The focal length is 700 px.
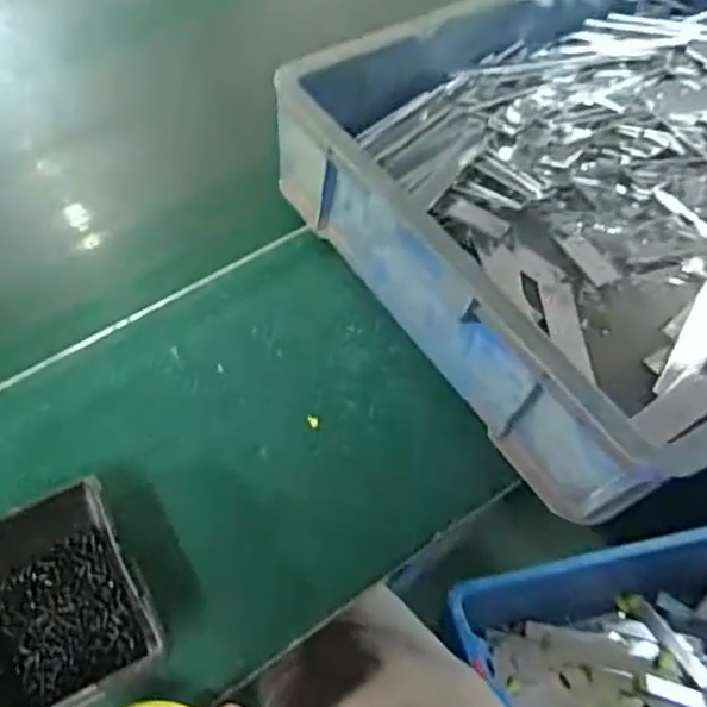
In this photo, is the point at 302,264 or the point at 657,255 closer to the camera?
the point at 302,264

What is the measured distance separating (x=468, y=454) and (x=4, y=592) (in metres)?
0.338

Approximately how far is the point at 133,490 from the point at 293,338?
0.185 m

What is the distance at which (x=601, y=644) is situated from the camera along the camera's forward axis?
1.201m

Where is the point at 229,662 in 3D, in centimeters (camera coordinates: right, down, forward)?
(-8.2, 19.8, 44.7)

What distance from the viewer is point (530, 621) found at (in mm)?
1218

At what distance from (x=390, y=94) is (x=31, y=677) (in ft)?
1.839

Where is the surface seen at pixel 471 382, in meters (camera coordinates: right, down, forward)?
(0.084, 0.021, 0.551)

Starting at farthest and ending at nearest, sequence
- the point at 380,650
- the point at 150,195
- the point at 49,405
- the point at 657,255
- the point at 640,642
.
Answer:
the point at 640,642
the point at 150,195
the point at 657,255
the point at 380,650
the point at 49,405

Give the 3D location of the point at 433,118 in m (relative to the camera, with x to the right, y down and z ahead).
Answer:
(0.071, -0.222, 0.675)

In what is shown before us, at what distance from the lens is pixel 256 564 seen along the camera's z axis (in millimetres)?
491

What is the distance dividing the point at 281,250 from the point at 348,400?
167 mm

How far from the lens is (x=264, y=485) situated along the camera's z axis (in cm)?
52.9

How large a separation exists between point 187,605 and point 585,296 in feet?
1.390

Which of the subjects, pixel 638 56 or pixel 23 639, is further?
pixel 638 56

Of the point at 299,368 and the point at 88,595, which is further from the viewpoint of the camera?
the point at 299,368

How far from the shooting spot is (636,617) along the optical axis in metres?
1.214

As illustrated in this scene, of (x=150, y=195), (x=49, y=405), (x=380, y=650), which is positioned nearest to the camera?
(x=49, y=405)

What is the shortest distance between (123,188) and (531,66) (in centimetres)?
44.8

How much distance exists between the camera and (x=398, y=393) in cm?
56.8

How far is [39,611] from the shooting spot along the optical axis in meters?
0.431

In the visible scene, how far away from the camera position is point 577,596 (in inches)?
47.75

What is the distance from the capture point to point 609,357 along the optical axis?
626 mm
